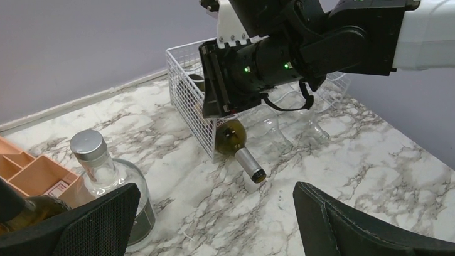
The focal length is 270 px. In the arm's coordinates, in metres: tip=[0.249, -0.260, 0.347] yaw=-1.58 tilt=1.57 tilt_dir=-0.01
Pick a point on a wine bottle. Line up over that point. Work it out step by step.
Wine bottle: at (12, 213)
Where the gripper would land: below the image
Offset right in the image ~ -0.165 m
Offset up in the image ~ 0.026 m
Image right, in the arm's axes = (cos(yaw), sin(yaw)) = (cos(-1.58), sin(-1.58)) = (-0.009, -1.000)
Image up, in the arm's axes = (-sin(yaw), cos(yaw)) = (1.000, -0.009)
Move = offset right * image right + offset up * image up = -0.165 * (-0.009, -1.000) + 0.026 * (1.000, -0.009) = (0.027, 0.165) m
Goal = tip + move = (0.249, -0.260) + (0.027, 0.165) = (0.276, -0.095) m
Distance to move = sqrt(0.027**2 + 0.165**2) = 0.167 m
Lined up before the move (within 0.02 m)? 0.167 >= 0.02, so no
